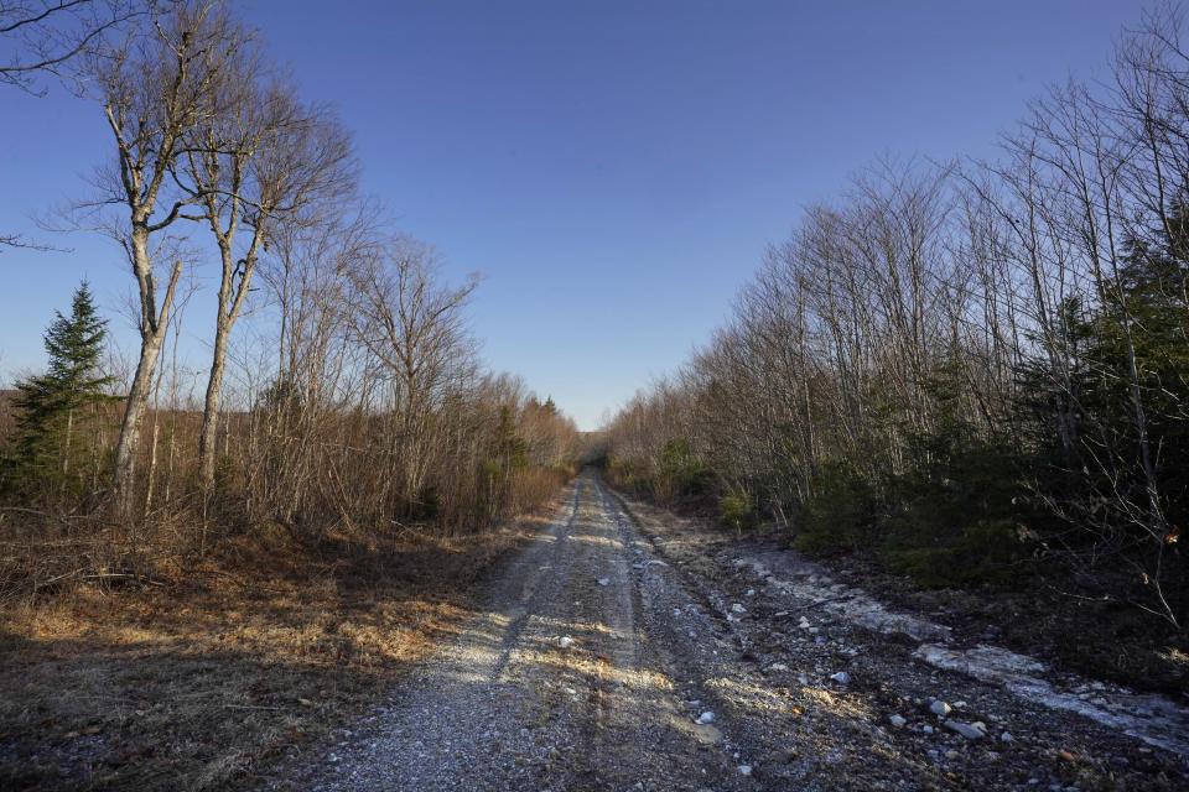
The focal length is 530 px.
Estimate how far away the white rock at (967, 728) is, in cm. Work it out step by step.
Edge pixels: (943, 726), (985, 734)
Real size ≈ 32.5 cm
Size in pixels = √((985 − 943)² + (734 − 726)²) = 43 px
Depth = focal length × real size / size in pixels = 530 × 32.5 / 43 = 400.6 cm
